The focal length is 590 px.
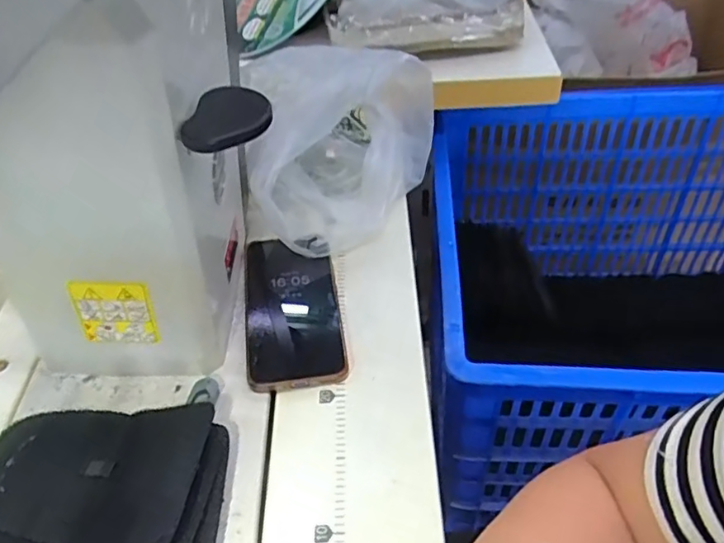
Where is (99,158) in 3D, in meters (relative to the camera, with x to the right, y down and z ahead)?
(-0.133, -0.058, 0.299)

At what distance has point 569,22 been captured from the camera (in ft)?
4.394

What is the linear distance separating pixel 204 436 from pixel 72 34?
9.86 inches

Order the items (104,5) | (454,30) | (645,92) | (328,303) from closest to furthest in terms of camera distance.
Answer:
1. (104,5)
2. (328,303)
3. (454,30)
4. (645,92)

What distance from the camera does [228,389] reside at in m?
0.436

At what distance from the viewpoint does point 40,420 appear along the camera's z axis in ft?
1.317

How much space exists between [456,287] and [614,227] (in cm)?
48.8

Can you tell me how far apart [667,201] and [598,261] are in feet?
0.703

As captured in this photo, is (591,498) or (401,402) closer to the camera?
(591,498)

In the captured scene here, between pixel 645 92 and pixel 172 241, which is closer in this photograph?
pixel 172 241

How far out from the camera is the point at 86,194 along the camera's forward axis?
1.033 feet

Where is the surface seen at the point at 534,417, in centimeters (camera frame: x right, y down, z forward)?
(16.4, 13.9, 56.0)

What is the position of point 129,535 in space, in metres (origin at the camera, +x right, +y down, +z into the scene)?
(-0.134, 0.152, 0.338)

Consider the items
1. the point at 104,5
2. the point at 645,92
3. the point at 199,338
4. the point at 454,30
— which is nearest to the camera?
the point at 104,5

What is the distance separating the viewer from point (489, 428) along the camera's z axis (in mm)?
579

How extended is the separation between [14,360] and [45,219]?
17.4 cm

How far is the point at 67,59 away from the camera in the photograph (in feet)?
0.845

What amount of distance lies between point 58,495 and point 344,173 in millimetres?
370

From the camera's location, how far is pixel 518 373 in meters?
0.494

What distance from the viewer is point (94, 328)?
1.307 ft

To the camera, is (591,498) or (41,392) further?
(41,392)

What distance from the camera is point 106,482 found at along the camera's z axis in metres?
0.370

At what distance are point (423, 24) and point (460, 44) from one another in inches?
2.10
